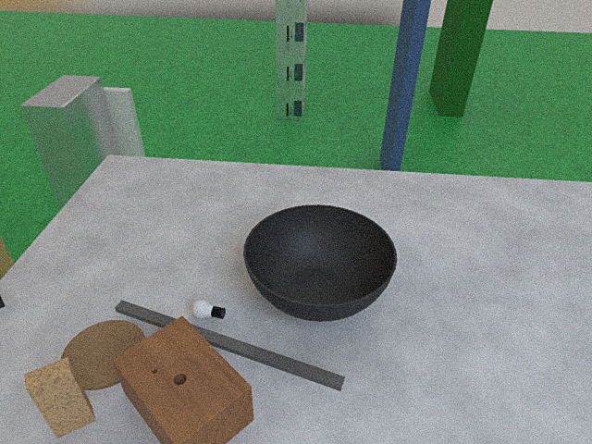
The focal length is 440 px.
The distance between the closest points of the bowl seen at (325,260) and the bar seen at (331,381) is 44 millimeters.
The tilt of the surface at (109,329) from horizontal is 0°.
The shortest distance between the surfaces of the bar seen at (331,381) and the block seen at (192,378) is 14 millimeters.
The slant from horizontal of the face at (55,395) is 90°.
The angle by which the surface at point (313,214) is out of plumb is 12°.
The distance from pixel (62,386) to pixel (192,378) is 112 millimeters.
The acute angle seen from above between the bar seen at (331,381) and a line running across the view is 21°.
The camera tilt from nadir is 52°.
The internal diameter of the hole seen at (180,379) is 12 millimeters.
